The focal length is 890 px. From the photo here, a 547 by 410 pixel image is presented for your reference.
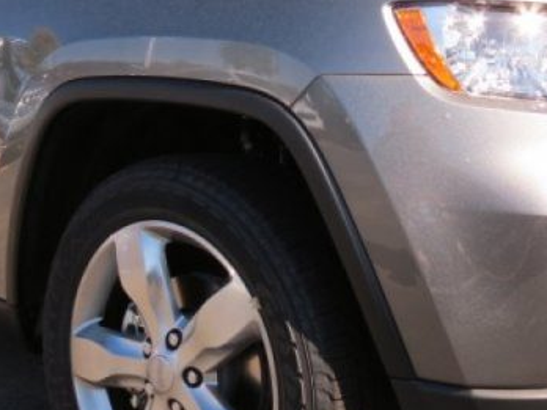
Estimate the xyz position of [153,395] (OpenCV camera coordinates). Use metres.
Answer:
(-0.26, 0.40, 1.93)

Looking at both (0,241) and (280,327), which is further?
(0,241)

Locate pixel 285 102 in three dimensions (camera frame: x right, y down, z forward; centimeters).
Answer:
(2, -19, 164)

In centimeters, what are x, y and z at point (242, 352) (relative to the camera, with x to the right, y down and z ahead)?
(-6, 30, 185)

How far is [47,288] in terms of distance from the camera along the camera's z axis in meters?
2.12

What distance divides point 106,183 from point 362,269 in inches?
27.4

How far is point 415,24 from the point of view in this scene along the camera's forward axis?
1566 millimetres

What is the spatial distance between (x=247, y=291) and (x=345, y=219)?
0.90 ft

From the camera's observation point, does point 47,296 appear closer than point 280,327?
No

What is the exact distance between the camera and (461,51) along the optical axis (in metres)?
1.56

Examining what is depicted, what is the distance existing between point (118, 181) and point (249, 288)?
0.43 meters

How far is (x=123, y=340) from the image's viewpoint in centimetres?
199

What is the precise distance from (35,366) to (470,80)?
2.27m

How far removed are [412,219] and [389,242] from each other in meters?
0.06

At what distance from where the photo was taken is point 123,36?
6.25 feet

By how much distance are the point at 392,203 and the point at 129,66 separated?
2.23ft

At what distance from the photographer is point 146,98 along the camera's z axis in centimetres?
186

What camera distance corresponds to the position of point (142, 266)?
74.7 inches

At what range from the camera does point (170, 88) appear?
1.81 metres

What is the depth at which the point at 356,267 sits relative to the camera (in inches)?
62.6

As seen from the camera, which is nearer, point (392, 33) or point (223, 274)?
point (392, 33)
